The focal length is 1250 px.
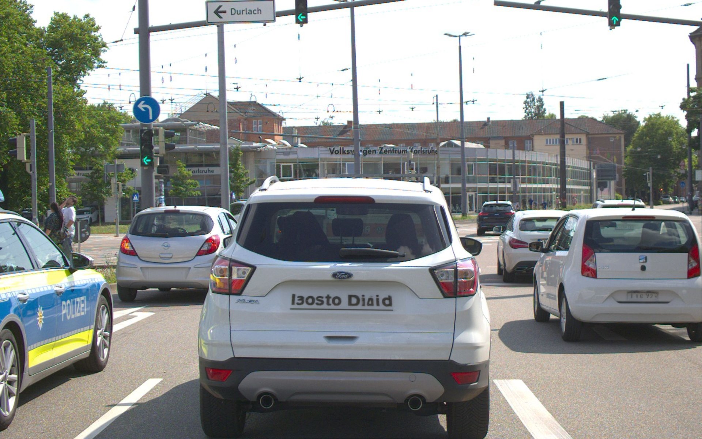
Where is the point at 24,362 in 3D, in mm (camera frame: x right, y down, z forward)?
(-2185, 989, 8450)

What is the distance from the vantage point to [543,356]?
12553 millimetres

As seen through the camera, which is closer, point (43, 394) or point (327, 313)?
point (327, 313)

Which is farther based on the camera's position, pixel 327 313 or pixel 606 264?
pixel 606 264

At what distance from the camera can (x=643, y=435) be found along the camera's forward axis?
27.2 ft

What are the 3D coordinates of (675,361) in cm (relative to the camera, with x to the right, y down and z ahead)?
(320, 142, 1226)

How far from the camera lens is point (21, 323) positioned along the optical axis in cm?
828

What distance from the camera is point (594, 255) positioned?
13.3 metres

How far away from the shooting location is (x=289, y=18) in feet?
88.4

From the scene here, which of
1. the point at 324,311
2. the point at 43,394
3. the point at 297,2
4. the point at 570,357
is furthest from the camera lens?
the point at 297,2

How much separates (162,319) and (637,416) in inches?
334

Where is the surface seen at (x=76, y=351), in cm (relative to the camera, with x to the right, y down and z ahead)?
(-216, 107, 993)

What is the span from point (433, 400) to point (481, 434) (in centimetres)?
67

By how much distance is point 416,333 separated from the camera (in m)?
6.99

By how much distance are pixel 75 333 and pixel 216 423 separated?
2673mm

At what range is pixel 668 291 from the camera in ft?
42.8

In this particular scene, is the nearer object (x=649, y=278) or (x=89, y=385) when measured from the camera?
(x=89, y=385)

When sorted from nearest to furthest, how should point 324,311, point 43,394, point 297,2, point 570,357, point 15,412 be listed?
point 324,311 → point 15,412 → point 43,394 → point 570,357 → point 297,2

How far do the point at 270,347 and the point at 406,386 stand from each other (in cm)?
79

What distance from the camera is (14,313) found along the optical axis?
26.8 feet

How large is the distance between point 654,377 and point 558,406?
77.5 inches

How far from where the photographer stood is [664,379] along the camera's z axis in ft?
35.9

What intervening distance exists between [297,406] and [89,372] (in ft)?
13.7
